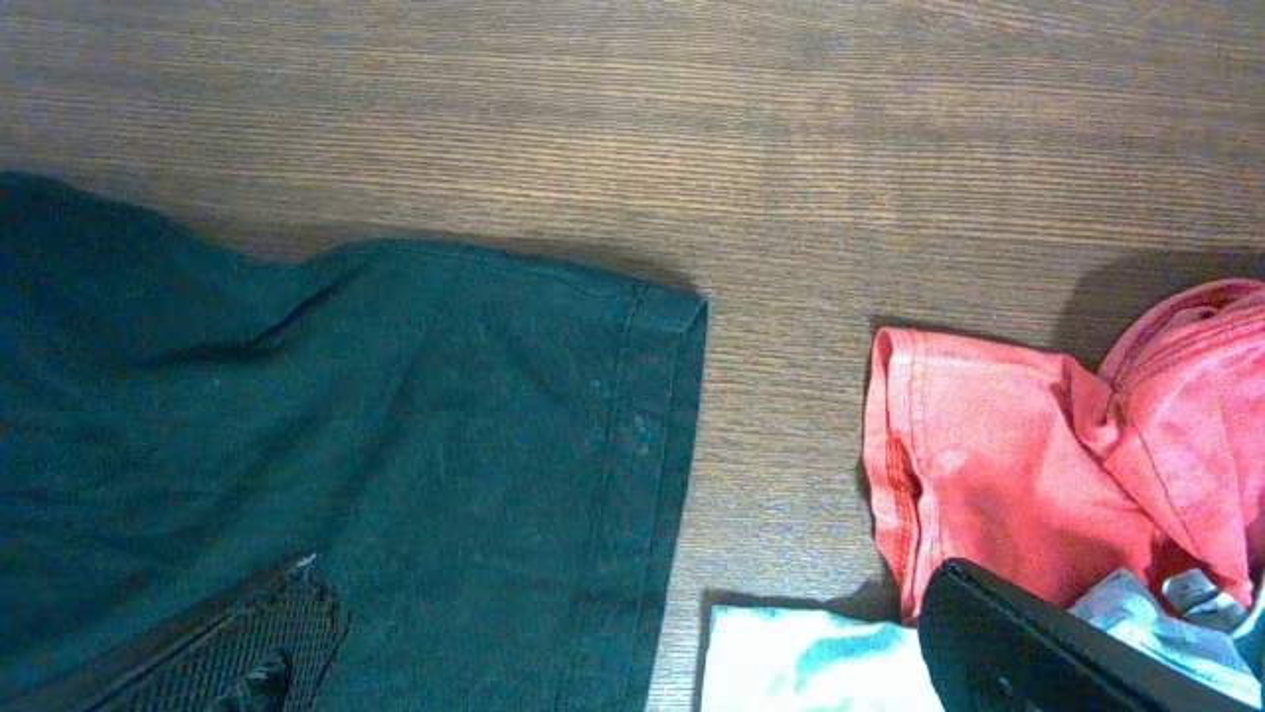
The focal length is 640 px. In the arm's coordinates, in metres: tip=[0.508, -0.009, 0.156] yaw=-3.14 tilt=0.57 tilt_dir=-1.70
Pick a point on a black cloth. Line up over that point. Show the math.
Black cloth: pixel (398, 406)
Where the gripper would land: (595, 499)
Error right in the picture: about -0.077 m
Error up in the picture: about 0.035 m
Picture right, in the arm's axes = (cos(yaw), sin(yaw)) = (cos(-3.14), sin(-3.14)) = (-1.000, -0.002)
Picture up, in the arm's axes = (-sin(yaw), cos(yaw)) = (0.002, -1.000)
Move = error right * picture right + error up * picture up = -0.077 * (-1.000, -0.002) + 0.035 * (0.002, -1.000) = (0.077, -0.035) m
New position = tip + move = (0.508, -0.009) + (0.077, -0.035) = (0.585, -0.044) m
Distance to move = sqrt(0.077^2 + (-0.035)^2) = 0.085 m
Lined up before moving (within 0.02 m)? 0.085 >= 0.02, so no
